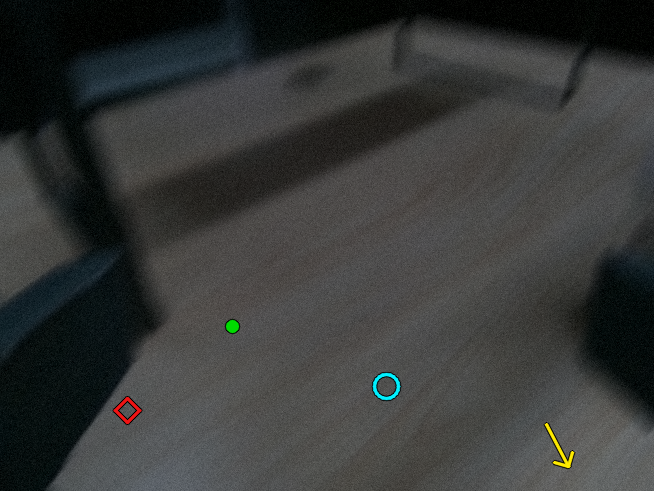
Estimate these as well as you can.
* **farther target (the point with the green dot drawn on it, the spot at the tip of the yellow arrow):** the point with the green dot drawn on it
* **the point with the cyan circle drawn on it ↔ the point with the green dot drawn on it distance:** 0.065m
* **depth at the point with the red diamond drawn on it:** 0.159m
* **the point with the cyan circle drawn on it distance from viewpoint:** 0.162m
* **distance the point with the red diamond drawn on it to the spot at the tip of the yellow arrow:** 0.143m
